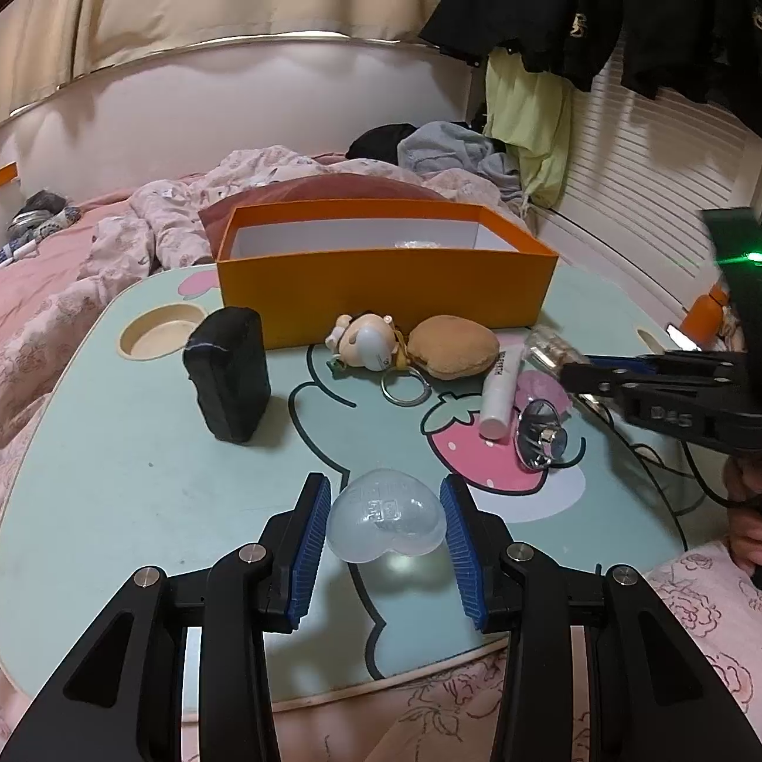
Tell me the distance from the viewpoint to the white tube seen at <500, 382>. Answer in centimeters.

around 20 cm

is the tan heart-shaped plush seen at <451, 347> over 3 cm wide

yep

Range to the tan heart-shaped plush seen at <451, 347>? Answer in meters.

around 0.20 m

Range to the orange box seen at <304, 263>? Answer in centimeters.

around 19 cm

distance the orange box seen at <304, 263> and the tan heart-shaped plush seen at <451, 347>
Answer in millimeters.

around 96 mm

